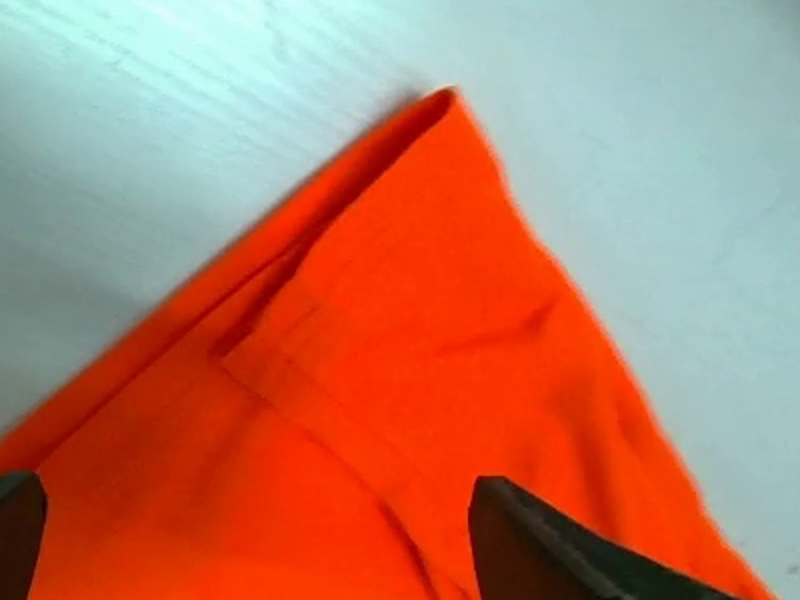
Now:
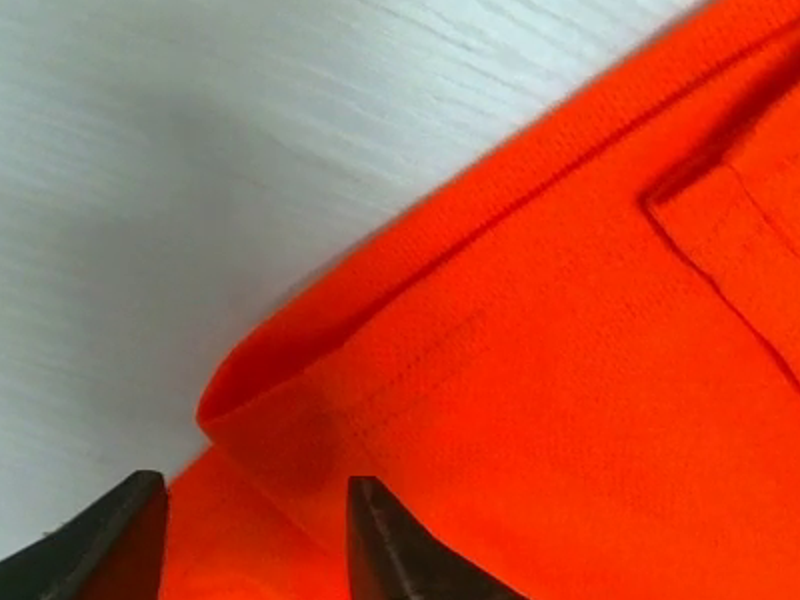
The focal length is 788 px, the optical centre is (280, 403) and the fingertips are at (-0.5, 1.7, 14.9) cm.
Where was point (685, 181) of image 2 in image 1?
[233, 343]
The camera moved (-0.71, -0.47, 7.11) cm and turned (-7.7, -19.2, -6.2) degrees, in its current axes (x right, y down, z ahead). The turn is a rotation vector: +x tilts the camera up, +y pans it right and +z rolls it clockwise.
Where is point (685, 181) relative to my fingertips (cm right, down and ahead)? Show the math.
In image 1: (233, 343)
Lens distortion: small
Without the rotation = (233, 343) rotated by (7.7, 19.2, 6.2) degrees = (518, 239)
Parallax in x = 518 − 685 = -167 px
Pixels from centre = 518 − 280 = 238 px
Depth = (focal length × move right − pixels from centre × move ahead) ÷ parallax = (788 × (-0.71) − 238 × 7.11) ÷ (-167) = (-559.48 − 1692.18) ÷ (-167) = -2251.66 ÷ (-167) = 13.5 cm
Right of the camera = (x − centre x) × depth ÷ focal length = (685 − 280) × 13.5 ÷ 788 = 6.9 cm
Down from the camera = (y − centre y) × depth ÷ focal length = (181 − 403) × 13.5 ÷ 788 = -3.8 cm
Offset = (right, down, depth) − fingertips = (6.9, -3.8, 13.5) − (-0.5, 1.7, 14.9) = (7.4, -5.5, -1.4) cm
Would the fingertips close on that exact spot? no
